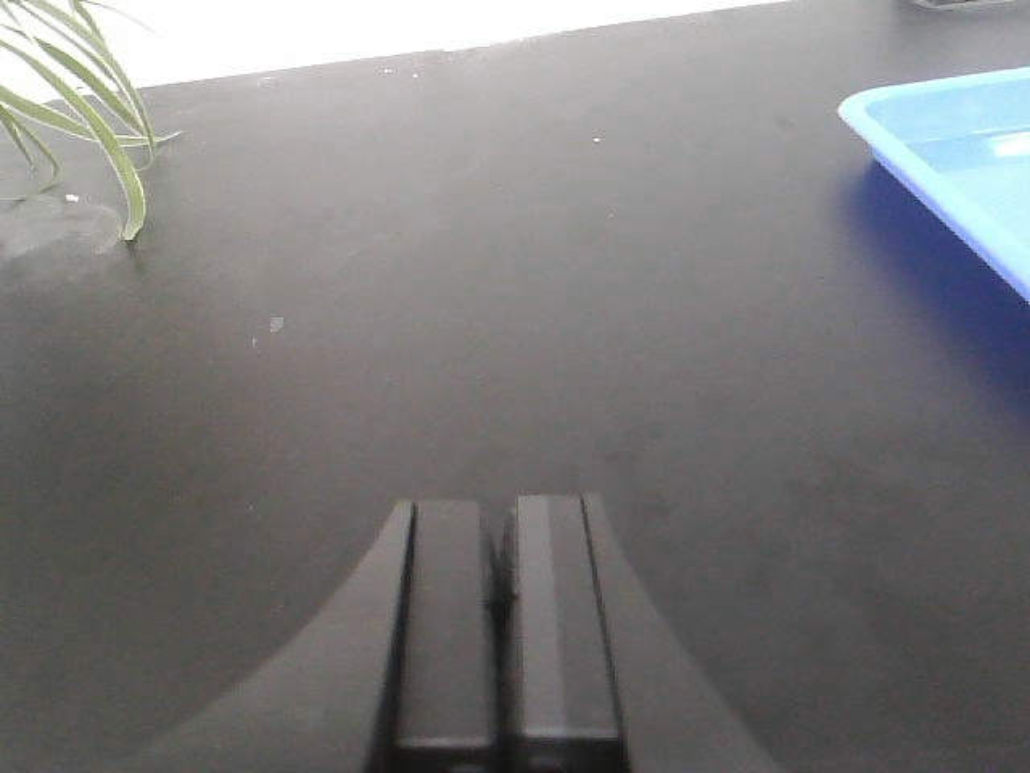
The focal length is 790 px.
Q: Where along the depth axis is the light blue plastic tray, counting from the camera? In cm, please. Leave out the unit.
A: 46.0
